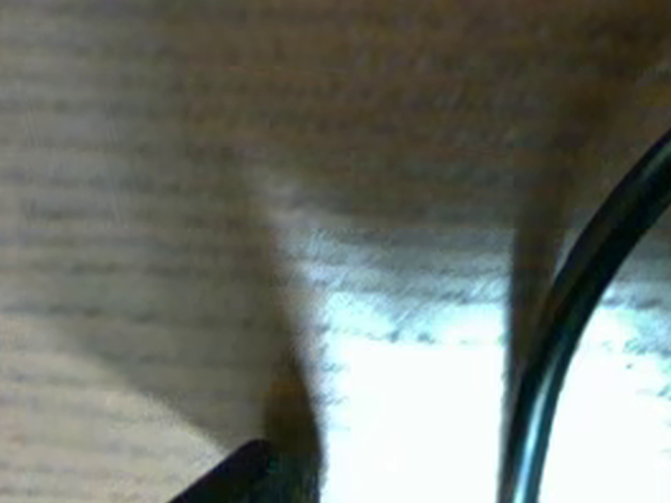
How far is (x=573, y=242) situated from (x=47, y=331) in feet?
0.189

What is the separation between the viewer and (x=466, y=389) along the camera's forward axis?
92mm

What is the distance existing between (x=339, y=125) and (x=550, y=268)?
0.084ft

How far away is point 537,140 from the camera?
0.249 ft

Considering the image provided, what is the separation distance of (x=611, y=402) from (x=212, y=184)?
0.049 metres

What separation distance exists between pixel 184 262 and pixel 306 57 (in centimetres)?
2.7

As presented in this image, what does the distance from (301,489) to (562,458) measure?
32 millimetres

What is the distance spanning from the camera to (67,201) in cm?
8.9

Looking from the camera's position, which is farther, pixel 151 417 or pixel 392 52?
pixel 151 417

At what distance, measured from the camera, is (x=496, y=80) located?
7.4 centimetres

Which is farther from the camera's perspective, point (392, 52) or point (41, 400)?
point (41, 400)

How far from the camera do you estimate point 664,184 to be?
0.241ft

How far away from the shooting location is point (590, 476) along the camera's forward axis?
9.5 centimetres

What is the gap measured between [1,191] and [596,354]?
2.47 inches

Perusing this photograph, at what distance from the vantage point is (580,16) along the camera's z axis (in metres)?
0.069

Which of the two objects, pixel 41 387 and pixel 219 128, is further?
pixel 41 387

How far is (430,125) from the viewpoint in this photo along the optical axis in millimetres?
77

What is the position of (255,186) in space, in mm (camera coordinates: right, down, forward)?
(-7, -6, 84)

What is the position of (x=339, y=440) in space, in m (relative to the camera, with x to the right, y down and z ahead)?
(0.001, 0.022, 0.099)

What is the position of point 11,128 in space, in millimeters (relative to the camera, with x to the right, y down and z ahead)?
(-30, -12, 86)

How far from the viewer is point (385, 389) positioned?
0.094 m
